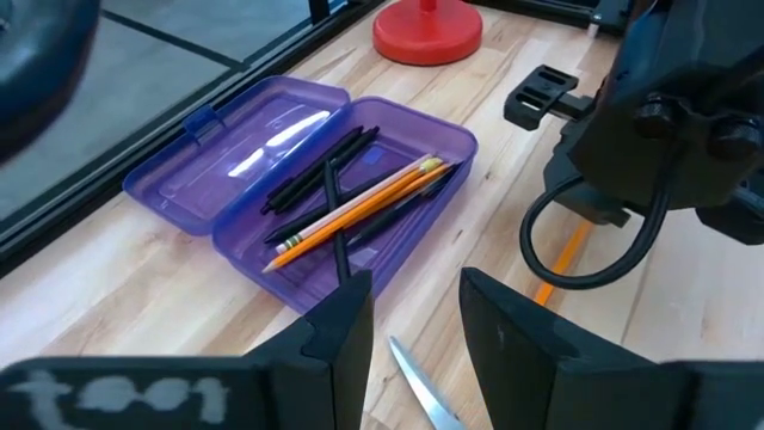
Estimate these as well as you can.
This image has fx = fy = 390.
[request] In the camera on the hand, the scissors seen at (438,407) is how much up or down from the gripper center line?
[reply] Down 14.1 cm
[request] left or right to line up w/ the scissors seen at (438,407)?
[reply] Right
[request] How far should you strafe to line up with the orange pencil seen at (353,215)?
[reply] Left 3.6 cm
